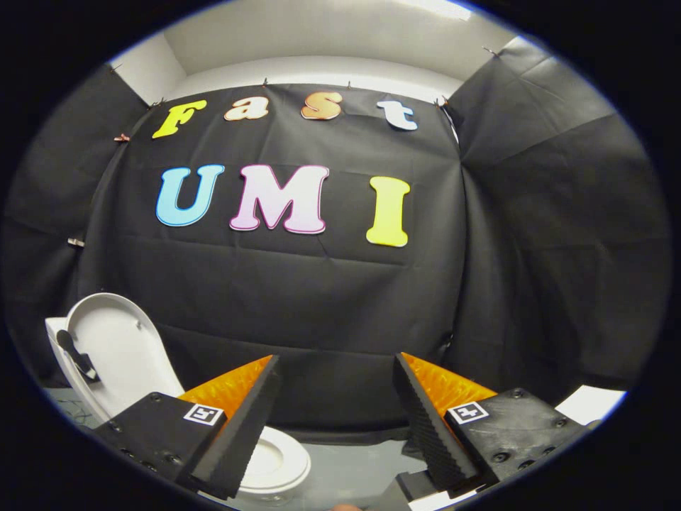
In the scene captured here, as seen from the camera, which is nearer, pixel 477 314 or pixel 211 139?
pixel 477 314

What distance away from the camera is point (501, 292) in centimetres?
59.0

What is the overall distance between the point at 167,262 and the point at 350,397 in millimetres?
833

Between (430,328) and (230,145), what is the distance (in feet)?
3.579

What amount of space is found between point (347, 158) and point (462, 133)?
518 mm

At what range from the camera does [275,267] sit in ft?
2.264

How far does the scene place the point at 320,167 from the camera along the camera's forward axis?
0.756m

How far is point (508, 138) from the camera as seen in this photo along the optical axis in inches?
19.81

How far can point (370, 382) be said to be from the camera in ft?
2.172

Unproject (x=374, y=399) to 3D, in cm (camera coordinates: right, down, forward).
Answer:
(11.8, 56.7, 65.3)

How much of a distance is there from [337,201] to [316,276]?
0.934ft

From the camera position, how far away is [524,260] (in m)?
0.519

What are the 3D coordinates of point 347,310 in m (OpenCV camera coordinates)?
(0.023, 0.192, 0.689)

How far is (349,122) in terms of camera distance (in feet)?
2.636

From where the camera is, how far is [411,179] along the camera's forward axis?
76.4cm

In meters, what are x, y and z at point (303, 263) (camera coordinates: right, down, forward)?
(-0.111, 0.028, 0.698)

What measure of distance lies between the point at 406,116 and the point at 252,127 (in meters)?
0.656

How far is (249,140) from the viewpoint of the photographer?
0.780m

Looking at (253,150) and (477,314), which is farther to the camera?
(253,150)

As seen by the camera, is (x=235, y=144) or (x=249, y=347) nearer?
(x=249, y=347)

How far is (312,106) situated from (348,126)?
8.52 inches
